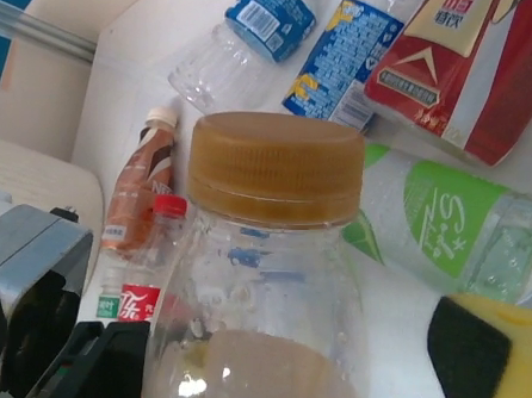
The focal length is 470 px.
Seen in the photo, is the red-and-gold carton @ (462, 41) positioned left or right of the brown bottle @ (143, 184)? right
Relative to the photo, should the red-and-gold carton @ (462, 41) be pushed down or up so it arrives at the orange-labelled bottle @ (265, 255)? down
As pictured, is the green-labelled bottle @ (452, 219) to the left or the right of the gripper fingers? right
Using the brown bottle @ (143, 184) as the anchor, say whether the orange-labelled bottle @ (265, 255) is right or left of it in the image. right
